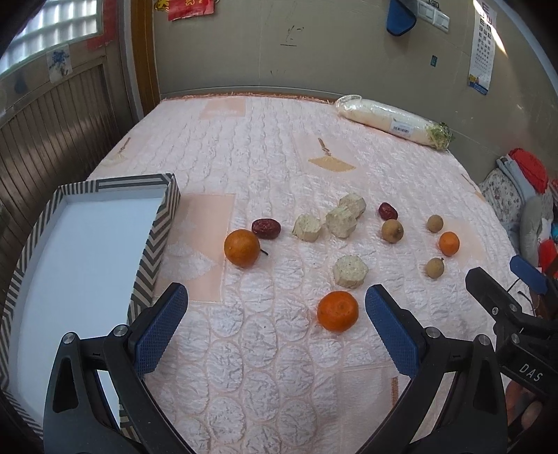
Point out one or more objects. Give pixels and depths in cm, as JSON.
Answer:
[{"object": "orange", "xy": [337, 311], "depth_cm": 15.0}]

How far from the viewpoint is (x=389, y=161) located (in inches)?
13.71

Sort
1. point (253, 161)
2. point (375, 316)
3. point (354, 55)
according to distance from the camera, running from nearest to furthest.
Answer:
point (375, 316)
point (253, 161)
point (354, 55)

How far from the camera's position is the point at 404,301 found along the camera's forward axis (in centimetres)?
17.9

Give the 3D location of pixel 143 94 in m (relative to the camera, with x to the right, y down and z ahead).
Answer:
(-0.446, -0.448, 0.516)

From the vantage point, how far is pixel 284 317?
166 millimetres

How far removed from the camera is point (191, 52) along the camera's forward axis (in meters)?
0.49

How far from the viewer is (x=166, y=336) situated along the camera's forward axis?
7.9 cm

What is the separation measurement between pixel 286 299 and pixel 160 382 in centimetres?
13.1

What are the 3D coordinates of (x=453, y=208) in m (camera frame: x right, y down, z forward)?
(0.313, -0.034, 0.282)

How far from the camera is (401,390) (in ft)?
0.40

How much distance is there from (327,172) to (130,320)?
29.6 cm

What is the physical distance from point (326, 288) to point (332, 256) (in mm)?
37

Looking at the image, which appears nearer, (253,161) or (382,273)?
(382,273)

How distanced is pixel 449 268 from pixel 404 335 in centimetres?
22.3

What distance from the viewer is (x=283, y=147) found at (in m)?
0.34

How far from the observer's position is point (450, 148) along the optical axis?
75.0cm

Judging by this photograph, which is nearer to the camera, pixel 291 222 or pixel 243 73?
pixel 291 222
